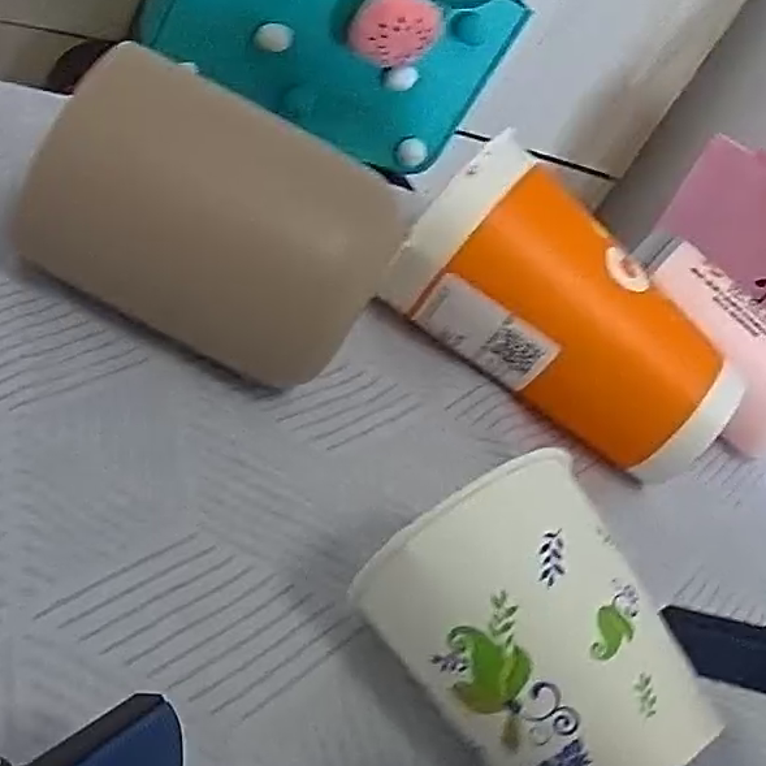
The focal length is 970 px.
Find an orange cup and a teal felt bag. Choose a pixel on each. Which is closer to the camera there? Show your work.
Orange cup: at (509, 271), depth ~ 33.5 cm
Teal felt bag: at (364, 24), depth ~ 69.6 cm
Depths: 33.5 < 69.6
Answer: orange cup
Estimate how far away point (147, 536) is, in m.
0.237
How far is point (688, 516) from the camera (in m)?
0.390
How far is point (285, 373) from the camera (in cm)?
28.9
